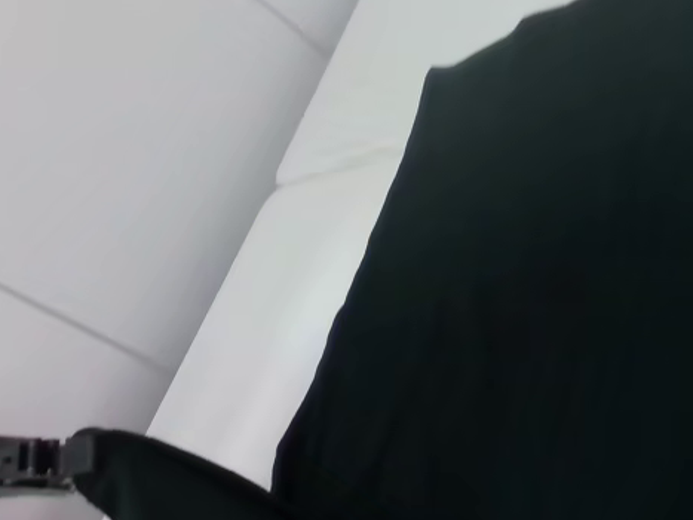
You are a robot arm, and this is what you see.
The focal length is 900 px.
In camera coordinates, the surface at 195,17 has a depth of 971 millimeters.
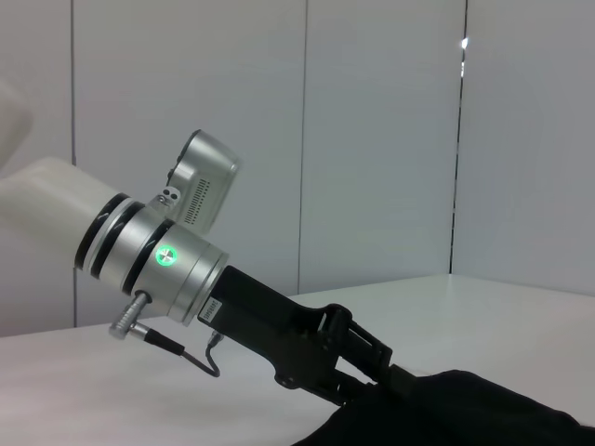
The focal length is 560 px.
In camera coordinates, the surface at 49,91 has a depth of 781 millimeters.
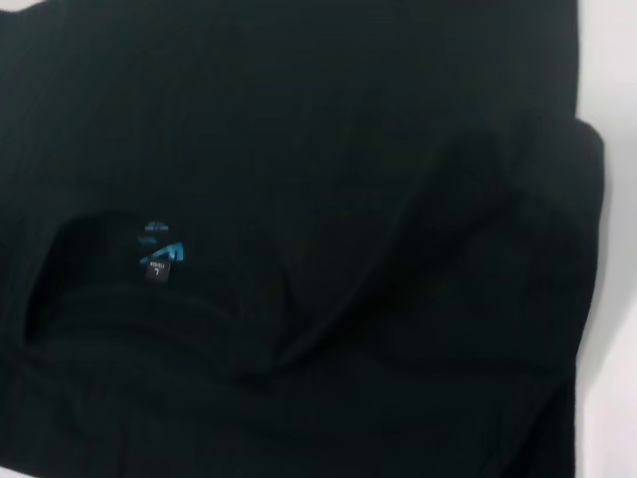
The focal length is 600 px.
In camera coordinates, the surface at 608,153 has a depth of 276 millimeters.
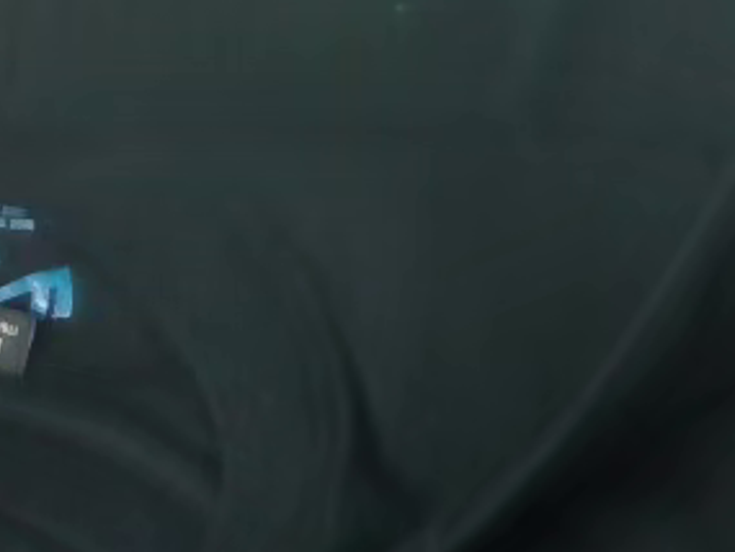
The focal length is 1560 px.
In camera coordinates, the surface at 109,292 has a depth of 342 millimeters.
